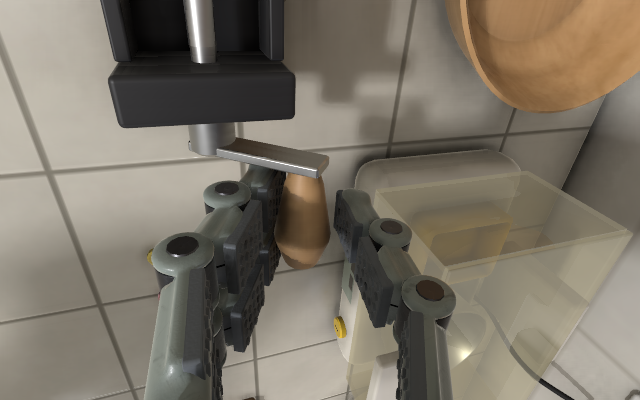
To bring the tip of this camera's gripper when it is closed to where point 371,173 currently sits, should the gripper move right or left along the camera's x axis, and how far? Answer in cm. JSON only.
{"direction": "right", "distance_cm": 3.6}

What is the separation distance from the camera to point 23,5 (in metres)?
0.151

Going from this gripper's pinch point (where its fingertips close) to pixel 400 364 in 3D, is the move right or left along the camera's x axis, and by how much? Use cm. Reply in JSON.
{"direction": "right", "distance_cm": 2.4}

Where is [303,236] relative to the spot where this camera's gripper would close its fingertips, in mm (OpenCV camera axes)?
(-2, 6, -19)

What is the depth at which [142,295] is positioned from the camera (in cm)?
24.8

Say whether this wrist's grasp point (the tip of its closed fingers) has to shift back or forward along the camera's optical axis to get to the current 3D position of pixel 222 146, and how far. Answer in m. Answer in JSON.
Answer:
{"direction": "back", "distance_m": 0.020}

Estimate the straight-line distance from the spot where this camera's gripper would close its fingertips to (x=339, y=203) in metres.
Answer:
0.013

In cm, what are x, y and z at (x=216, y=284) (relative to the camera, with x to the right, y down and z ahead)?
(-2.8, 2.3, 9.7)

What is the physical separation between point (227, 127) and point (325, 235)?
0.052 metres

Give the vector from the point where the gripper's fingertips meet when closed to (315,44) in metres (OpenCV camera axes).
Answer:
(0.001, -0.092, 0.051)

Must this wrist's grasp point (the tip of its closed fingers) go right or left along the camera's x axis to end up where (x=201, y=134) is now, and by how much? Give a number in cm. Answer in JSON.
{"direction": "left", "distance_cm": 3.6}

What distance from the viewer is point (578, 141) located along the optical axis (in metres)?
0.306

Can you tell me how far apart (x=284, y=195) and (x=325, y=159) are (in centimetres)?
1.9

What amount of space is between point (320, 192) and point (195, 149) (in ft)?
0.152

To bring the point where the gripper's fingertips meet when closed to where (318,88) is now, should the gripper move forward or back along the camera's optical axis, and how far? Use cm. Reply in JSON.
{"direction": "forward", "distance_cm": 6.4}

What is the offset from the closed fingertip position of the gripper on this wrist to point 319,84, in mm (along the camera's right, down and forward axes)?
(4, -74, 63)

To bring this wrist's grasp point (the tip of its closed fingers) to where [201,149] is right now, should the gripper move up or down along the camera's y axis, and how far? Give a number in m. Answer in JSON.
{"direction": "up", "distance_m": 0.024}

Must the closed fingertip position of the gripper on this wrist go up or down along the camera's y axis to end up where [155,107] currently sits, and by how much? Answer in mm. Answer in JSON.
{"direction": "up", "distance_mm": 33}

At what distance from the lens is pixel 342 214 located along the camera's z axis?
0.461 feet

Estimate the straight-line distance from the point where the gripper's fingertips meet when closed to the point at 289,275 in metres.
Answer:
0.147
